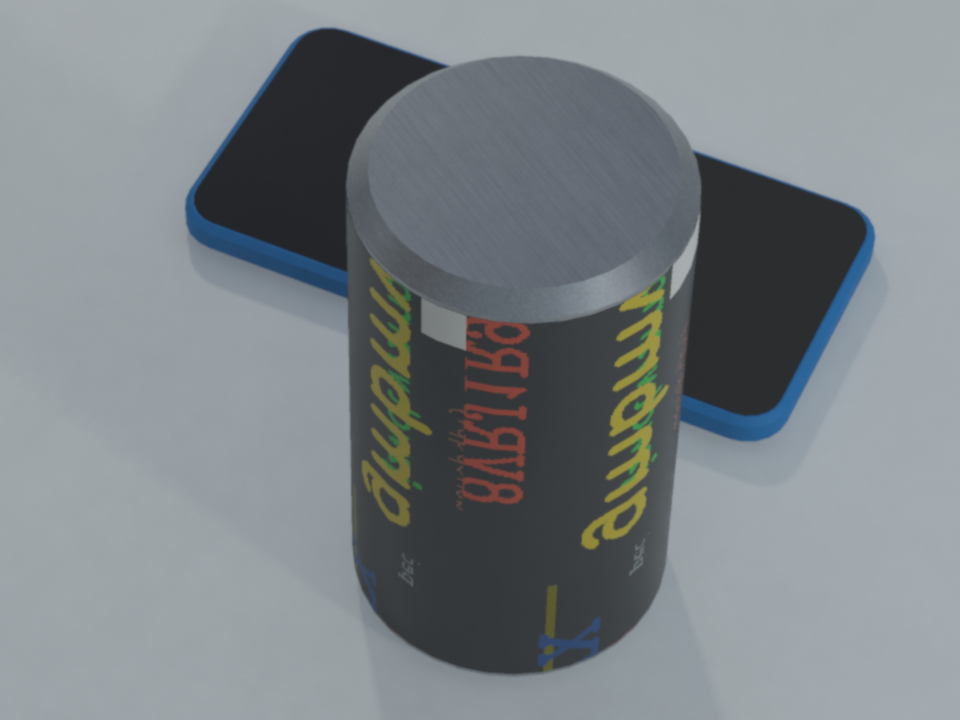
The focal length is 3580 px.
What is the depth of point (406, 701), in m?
0.73
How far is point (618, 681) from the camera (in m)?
0.74
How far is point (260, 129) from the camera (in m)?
0.82
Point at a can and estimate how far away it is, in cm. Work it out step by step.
Position in the image: (517, 358)
Edges: (349, 366), (684, 366)
Size in the image = 684 − 349 = 335 px
Real size ≈ 6.5 cm
Depth = focal length × real size ÷ size in the image = 3580 × 6.5 ÷ 335 = 69.5 cm
